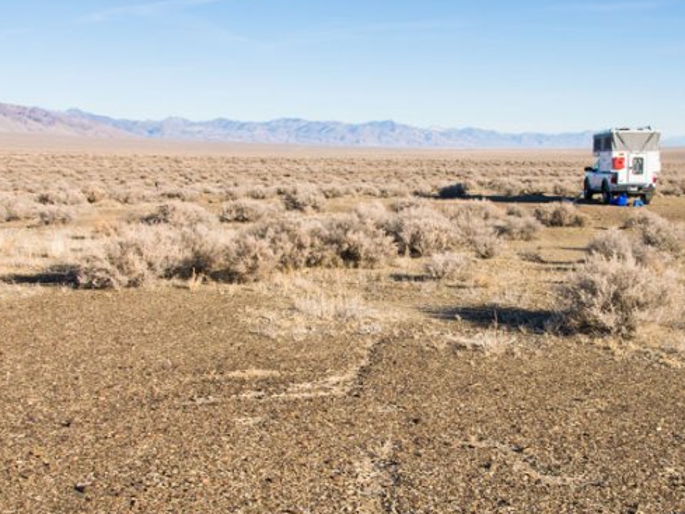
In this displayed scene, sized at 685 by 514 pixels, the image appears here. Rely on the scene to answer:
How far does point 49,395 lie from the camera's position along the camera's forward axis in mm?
7103

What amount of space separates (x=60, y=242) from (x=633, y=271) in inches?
491

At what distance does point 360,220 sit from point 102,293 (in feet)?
21.1

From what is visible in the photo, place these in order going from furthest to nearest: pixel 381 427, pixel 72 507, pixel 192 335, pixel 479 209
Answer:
pixel 479 209
pixel 192 335
pixel 381 427
pixel 72 507

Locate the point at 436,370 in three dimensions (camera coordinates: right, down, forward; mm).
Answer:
(969, 1170, 7762)

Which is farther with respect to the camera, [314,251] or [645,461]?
[314,251]

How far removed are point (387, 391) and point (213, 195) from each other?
94.9ft

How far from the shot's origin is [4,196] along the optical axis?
28.1 meters

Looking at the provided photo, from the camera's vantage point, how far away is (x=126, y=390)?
727cm

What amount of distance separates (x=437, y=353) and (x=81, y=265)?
7007 mm

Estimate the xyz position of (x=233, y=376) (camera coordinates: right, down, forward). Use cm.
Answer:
(-107, 119, 773)

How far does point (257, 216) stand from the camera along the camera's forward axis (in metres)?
23.9

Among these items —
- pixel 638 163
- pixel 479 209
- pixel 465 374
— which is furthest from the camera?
pixel 638 163

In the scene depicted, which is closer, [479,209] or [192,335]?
[192,335]

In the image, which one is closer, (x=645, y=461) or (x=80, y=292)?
(x=645, y=461)

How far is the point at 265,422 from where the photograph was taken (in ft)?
20.7

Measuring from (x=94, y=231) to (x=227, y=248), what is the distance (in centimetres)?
820

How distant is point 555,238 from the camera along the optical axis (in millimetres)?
19671

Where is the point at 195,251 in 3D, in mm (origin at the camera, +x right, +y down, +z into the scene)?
(-2546, -83, 13852)

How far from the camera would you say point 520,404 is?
261 inches

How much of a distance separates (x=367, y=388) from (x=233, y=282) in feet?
21.2

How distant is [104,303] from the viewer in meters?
11.6

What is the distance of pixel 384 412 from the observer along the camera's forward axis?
6.51 meters
